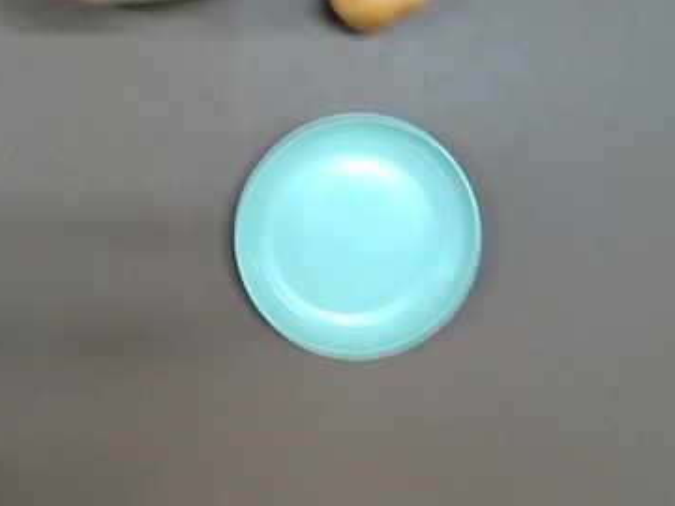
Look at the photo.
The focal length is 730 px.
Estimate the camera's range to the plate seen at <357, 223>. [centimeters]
60.6 centimeters

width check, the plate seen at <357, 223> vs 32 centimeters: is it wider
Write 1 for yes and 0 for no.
0

